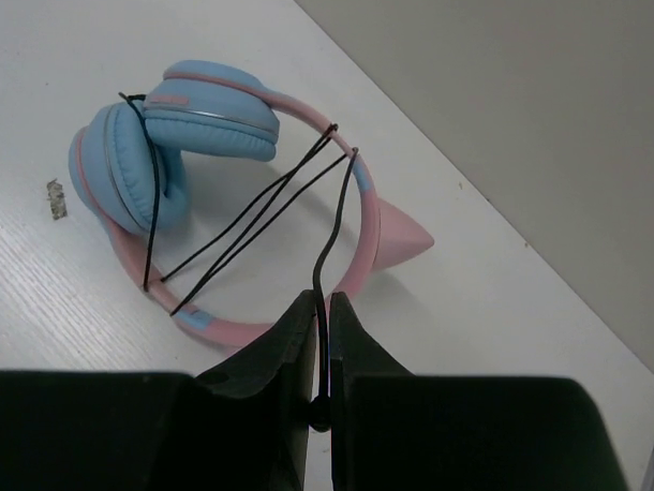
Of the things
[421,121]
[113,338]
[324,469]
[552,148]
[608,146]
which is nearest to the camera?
[324,469]

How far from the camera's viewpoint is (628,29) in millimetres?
275

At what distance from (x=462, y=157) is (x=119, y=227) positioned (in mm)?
330

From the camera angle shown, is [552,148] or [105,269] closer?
[105,269]

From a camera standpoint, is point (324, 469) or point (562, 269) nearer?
point (324, 469)

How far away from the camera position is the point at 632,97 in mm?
299

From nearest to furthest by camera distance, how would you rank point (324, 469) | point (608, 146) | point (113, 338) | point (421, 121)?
1. point (324, 469)
2. point (113, 338)
3. point (608, 146)
4. point (421, 121)

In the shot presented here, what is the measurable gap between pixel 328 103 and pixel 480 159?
16.4 cm

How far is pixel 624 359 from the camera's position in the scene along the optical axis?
1.473ft

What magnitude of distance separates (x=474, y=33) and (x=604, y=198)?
18.4 centimetres

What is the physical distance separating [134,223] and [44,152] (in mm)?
110

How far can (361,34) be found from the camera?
0.420m

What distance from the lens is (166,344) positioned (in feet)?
0.990

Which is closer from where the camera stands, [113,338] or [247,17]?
[113,338]

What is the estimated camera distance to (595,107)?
1.049 ft

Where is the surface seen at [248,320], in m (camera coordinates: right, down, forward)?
(-0.061, 0.057, 0.327)

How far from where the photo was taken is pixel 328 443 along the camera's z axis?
0.169ft

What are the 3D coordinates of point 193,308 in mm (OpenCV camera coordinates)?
(-97, 46, 309)

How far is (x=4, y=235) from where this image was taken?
11.41 inches

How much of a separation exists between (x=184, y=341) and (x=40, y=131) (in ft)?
0.631

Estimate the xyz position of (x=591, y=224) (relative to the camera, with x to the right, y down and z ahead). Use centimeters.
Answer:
(25.0, -2.0, 38.8)

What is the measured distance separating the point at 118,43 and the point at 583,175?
0.421 m

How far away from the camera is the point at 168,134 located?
259 millimetres
